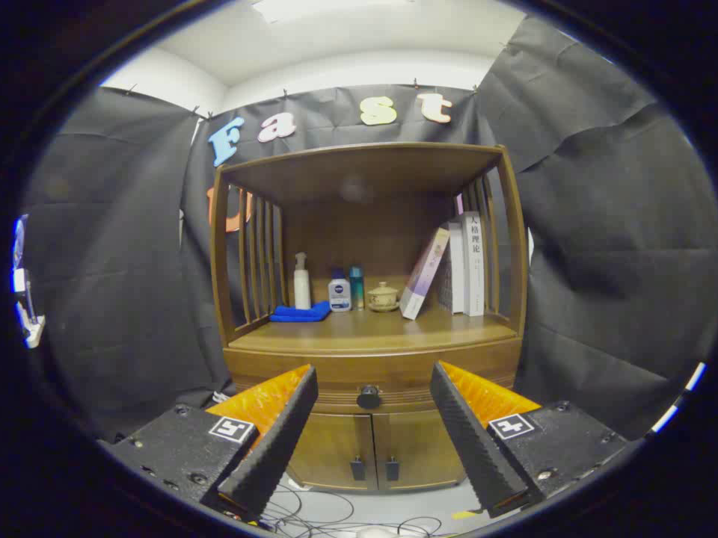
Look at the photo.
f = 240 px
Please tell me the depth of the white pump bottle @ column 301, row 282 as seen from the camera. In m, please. 0.672 meters
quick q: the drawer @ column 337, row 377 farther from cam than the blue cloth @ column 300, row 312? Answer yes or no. no
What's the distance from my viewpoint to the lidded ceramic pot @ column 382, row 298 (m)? 0.616 meters
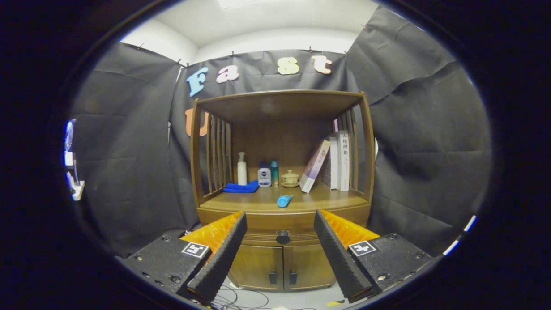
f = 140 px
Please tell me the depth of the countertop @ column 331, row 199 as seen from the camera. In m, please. 0.422 meters
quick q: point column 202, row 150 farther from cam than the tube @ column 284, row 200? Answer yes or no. yes
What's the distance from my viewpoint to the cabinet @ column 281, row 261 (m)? 0.327 meters
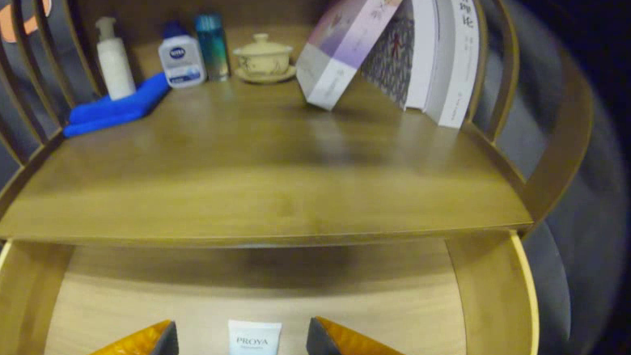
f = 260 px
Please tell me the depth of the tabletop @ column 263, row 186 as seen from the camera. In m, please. 0.166 meters
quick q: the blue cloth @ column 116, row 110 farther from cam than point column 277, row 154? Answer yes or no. yes
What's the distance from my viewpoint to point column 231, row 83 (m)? 0.339 meters
